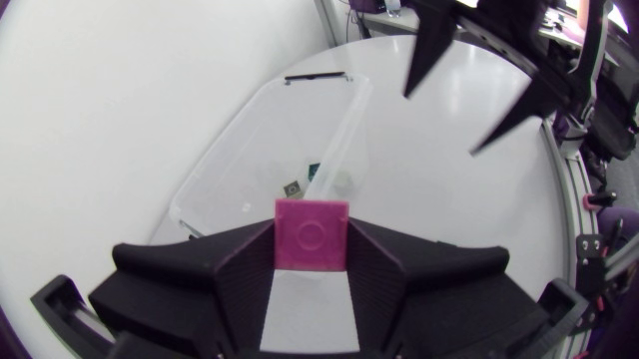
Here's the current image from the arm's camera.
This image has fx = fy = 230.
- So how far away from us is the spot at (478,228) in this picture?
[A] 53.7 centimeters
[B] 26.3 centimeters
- [B] 26.3 centimeters
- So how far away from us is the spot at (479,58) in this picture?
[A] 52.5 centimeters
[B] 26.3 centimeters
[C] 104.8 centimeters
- [A] 52.5 centimeters
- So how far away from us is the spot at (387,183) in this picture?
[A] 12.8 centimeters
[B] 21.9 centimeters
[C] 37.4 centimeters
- [C] 37.4 centimeters
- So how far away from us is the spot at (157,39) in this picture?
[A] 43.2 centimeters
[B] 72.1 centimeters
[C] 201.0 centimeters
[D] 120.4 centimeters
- [A] 43.2 centimeters
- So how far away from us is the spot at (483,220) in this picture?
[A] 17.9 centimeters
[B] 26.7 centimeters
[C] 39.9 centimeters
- [B] 26.7 centimeters
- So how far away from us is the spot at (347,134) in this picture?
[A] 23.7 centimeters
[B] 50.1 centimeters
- [A] 23.7 centimeters
